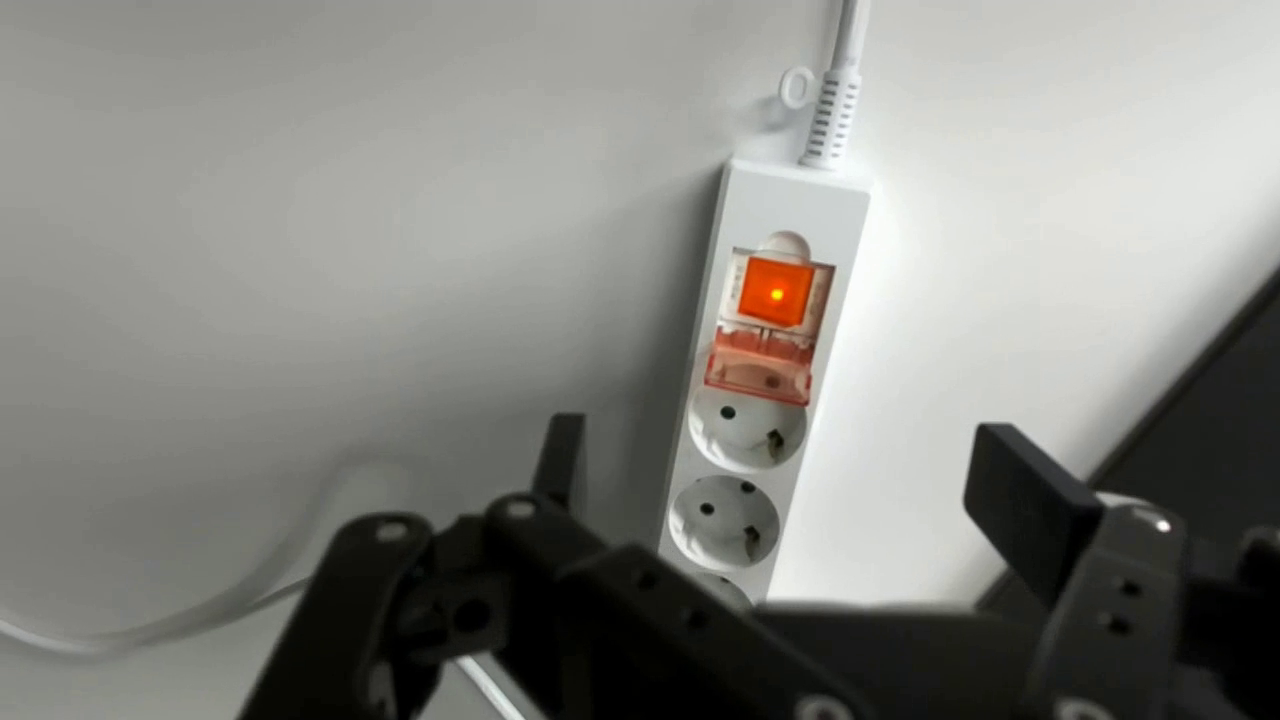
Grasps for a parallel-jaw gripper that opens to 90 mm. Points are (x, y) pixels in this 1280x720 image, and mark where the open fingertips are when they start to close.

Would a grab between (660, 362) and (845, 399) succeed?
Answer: Yes

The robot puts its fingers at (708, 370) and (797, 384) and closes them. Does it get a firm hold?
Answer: No

